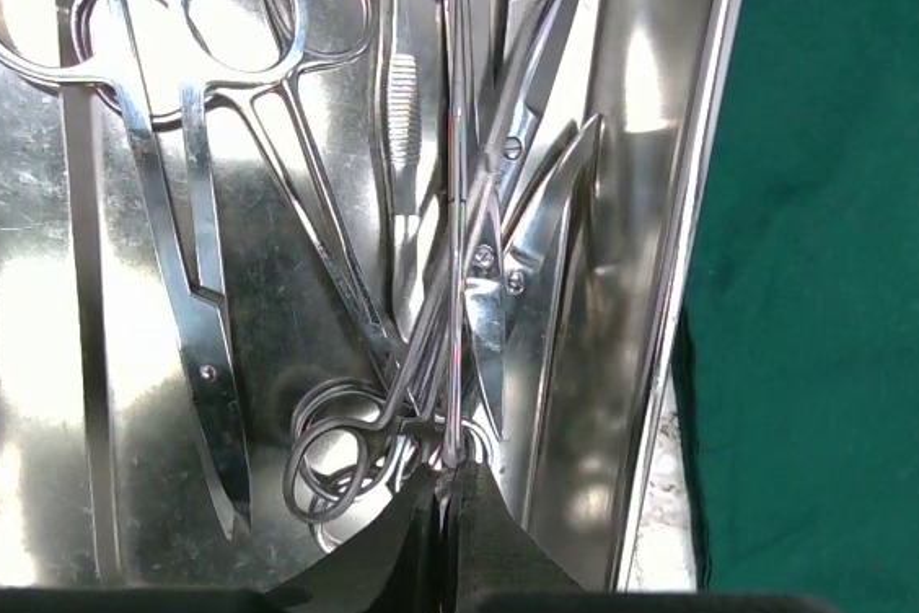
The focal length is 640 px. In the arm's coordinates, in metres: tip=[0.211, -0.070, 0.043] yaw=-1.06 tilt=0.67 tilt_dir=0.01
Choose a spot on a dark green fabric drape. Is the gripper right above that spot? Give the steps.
Dark green fabric drape: pixel (838, 356)
Spot straight below the gripper: (426, 449)
Gap right in the picture ≈ 0.157 m
Gap up in the picture ≈ 0.008 m
Picture right, in the arm's axes = (cos(yaw), sin(yaw)) = (cos(-1.06), sin(-1.06)) = (0.489, -0.872)
Picture up, in the arm's axes = (-sin(yaw), cos(yaw)) = (0.872, 0.489)
Move = gap right × picture right + gap up × picture up = 0.157 × (0.489, -0.872) + 0.008 × (0.872, 0.489) = (0.084, -0.133) m
Target = tip + move = (0.211, -0.070) + (0.084, -0.133) = (0.295, -0.203) m
Length of the move = √(0.084² + (-0.133)²) = 0.157 m
Lined up (within 0.02 m)? 0.157 ≥ 0.02, so no
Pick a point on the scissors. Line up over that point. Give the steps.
Scissors: pixel (109, 70)
Spot straight below the gripper: (426, 449)
Gap right in the picture ≈ -0.061 m
Gap up in the picture ≈ 0.087 m
Picture right, in the arm's axes = (cos(yaw), sin(yaw)) = (cos(-1.06), sin(-1.06)) = (0.489, -0.872)
Picture up, in the arm's axes = (-sin(yaw), cos(yaw)) = (0.872, 0.489)
Move = gap right × picture right + gap up × picture up = -0.061 × (0.489, -0.872) + 0.087 × (0.872, 0.489) = (0.046, 0.096) m
Target = tip + move = (0.211, -0.070) + (0.046, 0.096) = (0.257, 0.026) m
Length of the move = √(0.046² + 0.096²) = 0.106 m
Already lined up (within 0.02 m)? 0.106 ≥ 0.02, so no
